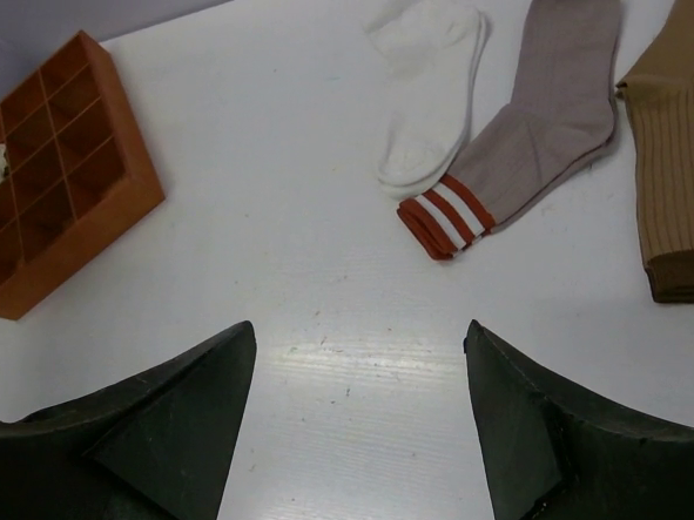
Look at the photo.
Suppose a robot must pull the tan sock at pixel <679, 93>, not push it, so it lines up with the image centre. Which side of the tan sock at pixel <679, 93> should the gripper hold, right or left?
left
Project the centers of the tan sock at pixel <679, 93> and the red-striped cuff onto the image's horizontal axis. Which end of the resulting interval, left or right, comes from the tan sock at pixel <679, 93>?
right
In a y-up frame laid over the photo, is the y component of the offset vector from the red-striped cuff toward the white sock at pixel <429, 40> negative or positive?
positive
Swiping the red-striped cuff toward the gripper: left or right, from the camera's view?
left
